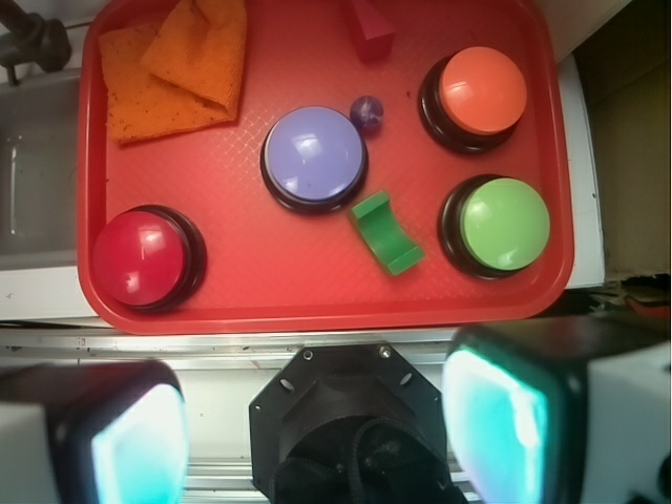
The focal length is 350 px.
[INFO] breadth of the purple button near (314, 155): 8cm
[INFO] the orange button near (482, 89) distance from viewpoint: 26cm
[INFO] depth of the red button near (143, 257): 25cm
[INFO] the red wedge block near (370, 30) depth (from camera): 27cm
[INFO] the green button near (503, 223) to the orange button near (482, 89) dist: 10cm
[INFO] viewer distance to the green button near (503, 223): 26cm
